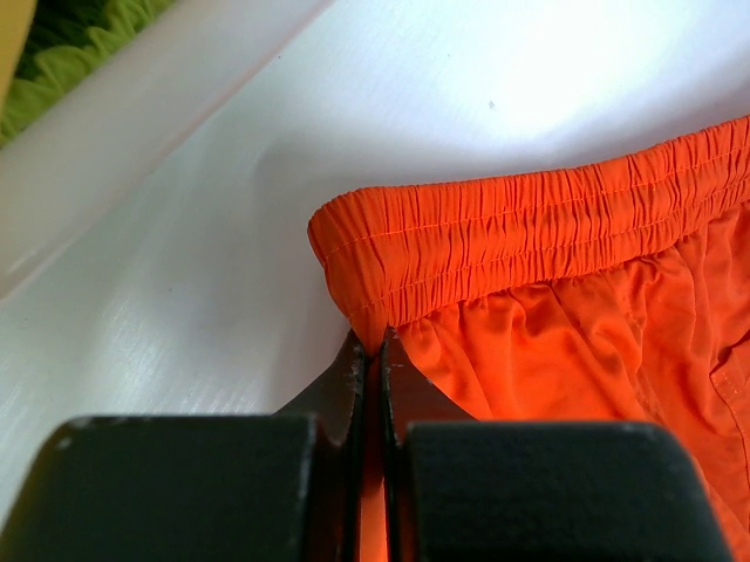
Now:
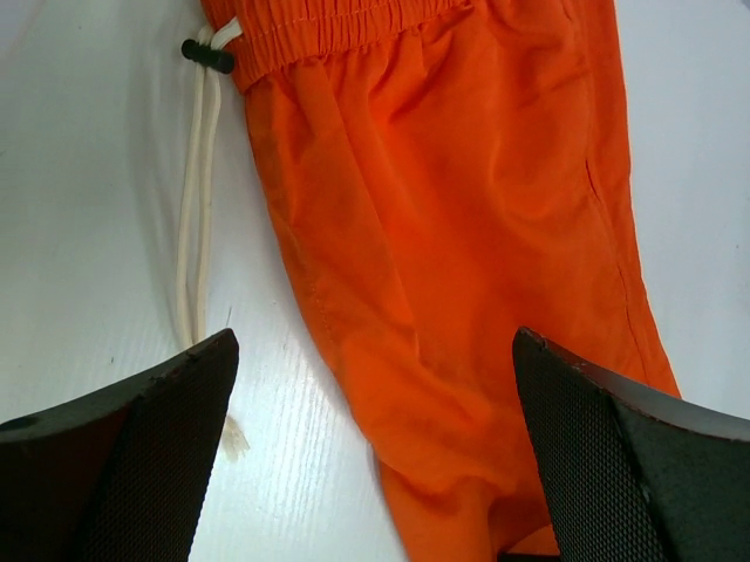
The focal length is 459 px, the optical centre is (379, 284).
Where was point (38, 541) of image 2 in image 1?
on the gripper
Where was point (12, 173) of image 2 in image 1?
[168, 170]
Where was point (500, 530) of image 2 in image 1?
out of view
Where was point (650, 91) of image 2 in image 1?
out of view
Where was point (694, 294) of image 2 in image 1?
out of view
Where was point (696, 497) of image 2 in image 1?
on the gripper
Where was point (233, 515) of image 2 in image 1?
out of view
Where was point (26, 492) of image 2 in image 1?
on the gripper
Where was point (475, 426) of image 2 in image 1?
out of view
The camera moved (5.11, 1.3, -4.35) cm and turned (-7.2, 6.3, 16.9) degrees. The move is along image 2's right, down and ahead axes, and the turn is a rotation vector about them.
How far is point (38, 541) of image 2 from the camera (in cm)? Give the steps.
Match in image 1: it moves with the camera, so can't triangulate
Estimated depth: about 6.7 cm
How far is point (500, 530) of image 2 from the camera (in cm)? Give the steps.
Match in image 1: out of view, so can't triangulate
Estimated depth: about 32.5 cm
